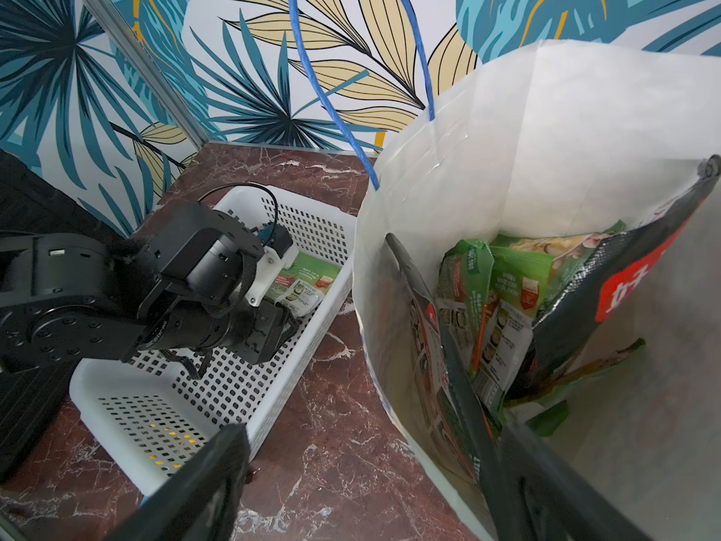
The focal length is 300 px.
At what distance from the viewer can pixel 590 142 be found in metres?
0.26

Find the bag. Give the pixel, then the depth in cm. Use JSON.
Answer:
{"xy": [556, 141], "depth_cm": 28.0}

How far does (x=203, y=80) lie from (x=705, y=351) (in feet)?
2.84

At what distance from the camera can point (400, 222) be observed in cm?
25.1

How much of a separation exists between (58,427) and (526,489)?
2.208 ft

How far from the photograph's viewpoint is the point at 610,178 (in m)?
0.27

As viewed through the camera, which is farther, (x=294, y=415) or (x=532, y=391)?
(x=294, y=415)

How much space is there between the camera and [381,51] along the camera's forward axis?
0.49 metres

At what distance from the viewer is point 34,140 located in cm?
56.3

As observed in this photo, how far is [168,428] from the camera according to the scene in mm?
398

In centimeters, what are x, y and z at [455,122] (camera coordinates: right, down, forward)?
(7.7, -11.2, 24.1)

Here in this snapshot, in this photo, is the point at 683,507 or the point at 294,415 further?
the point at 294,415

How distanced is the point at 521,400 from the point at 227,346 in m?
0.30

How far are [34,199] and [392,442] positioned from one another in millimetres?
563

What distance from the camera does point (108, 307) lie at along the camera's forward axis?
0.721 ft

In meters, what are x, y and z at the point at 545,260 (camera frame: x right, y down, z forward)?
(0.158, -0.008, 0.253)

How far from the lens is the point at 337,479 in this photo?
36.5cm

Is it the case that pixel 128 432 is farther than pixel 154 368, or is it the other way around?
pixel 154 368
